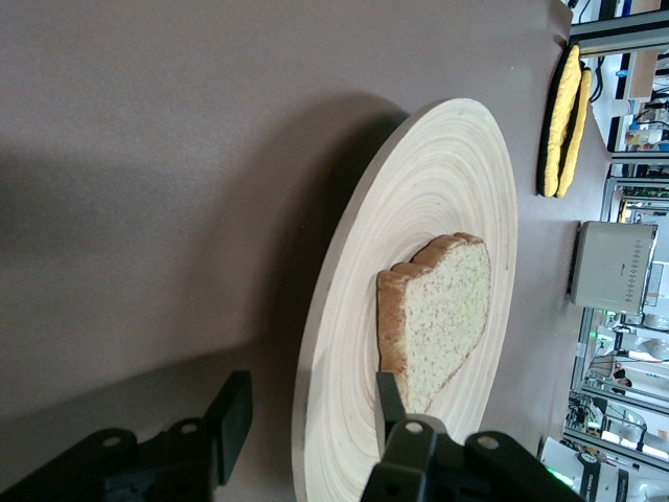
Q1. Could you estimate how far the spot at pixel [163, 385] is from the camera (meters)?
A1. 0.158 meters

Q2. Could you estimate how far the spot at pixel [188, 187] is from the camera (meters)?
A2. 0.155 meters

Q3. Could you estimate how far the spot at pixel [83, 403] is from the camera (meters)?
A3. 0.135 meters

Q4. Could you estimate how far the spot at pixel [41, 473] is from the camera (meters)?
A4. 0.095 meters

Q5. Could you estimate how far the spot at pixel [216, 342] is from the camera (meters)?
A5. 0.176 meters

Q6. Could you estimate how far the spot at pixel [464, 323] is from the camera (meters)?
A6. 0.324 meters

